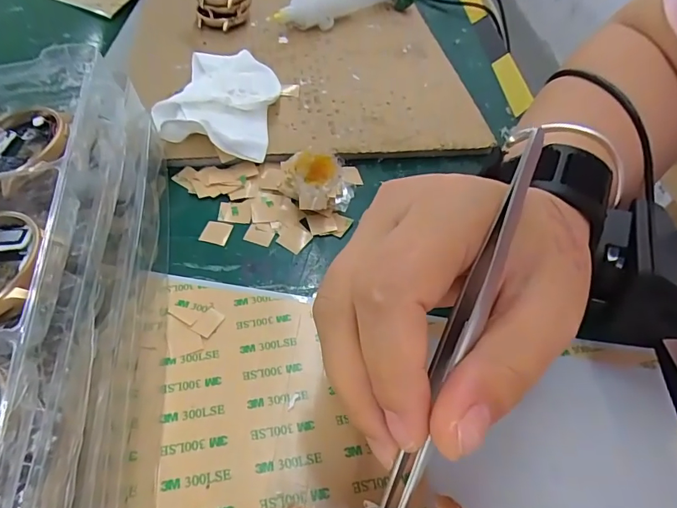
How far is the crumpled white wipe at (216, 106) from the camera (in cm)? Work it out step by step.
Endpoints: (151, 108), (268, 137)
Real size ≈ 8.3 cm
Apparent size = √((268 − 151)² + (137 − 108)²) = 121 px
Focal length ≈ 440 px
Depth = focal length × real size / apparent size = 440 × 8.3 / 121 = 30.2 cm
